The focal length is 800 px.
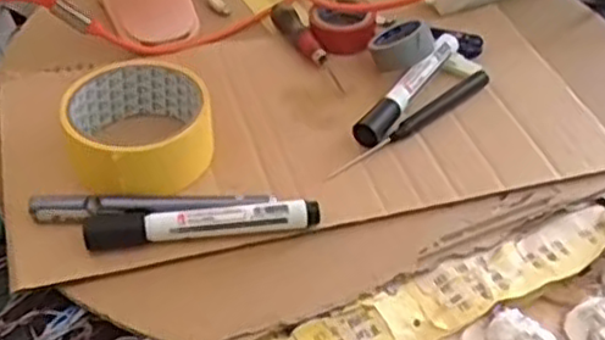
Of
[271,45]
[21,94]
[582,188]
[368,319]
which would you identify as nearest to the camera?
[368,319]

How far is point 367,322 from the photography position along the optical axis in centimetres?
42.1

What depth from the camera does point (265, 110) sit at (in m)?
0.546

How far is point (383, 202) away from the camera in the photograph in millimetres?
482

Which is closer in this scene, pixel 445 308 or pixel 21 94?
pixel 445 308

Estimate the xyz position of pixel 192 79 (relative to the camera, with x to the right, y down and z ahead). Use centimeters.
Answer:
(-7.0, -5.7, 50.6)

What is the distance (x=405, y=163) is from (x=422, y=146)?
2.1cm

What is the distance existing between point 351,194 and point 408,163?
0.160 feet

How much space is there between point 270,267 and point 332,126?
0.387ft

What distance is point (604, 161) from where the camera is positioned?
51.2cm

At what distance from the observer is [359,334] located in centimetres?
41.7

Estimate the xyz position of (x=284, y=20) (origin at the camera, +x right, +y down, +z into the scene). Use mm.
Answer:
(-13, -113, 608)

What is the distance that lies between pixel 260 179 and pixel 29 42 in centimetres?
22.3

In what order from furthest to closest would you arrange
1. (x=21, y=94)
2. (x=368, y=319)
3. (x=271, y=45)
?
(x=271, y=45), (x=21, y=94), (x=368, y=319)

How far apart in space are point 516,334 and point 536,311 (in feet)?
0.124

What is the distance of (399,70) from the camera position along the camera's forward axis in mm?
573

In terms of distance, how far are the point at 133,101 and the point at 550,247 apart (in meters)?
0.279

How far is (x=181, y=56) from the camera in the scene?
58.9 centimetres

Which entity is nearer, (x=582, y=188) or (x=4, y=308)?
(x=4, y=308)

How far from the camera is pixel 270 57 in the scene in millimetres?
593

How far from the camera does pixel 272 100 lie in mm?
553

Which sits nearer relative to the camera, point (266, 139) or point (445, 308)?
point (445, 308)

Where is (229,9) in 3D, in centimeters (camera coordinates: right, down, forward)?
(-5.7, -12.6, 63.2)
